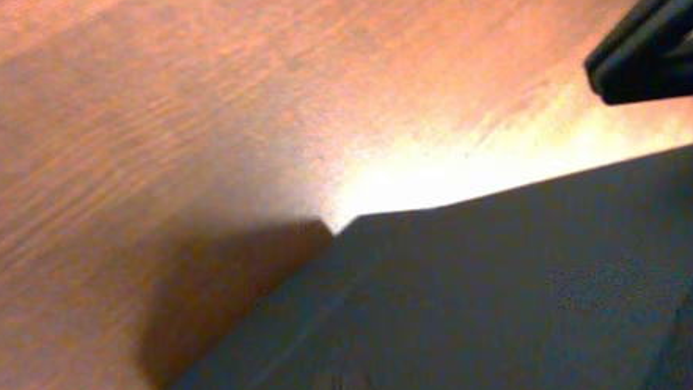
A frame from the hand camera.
Along the camera's viewing axis, point x=168, y=309 is 32.9 cm out.
In this image, the depth of point x=205, y=178 is roughly 35.7 cm.
The depth at point x=539, y=79 is 57.2 cm.
In this image, the depth of point x=115, y=19 is roughly 34.4 cm.
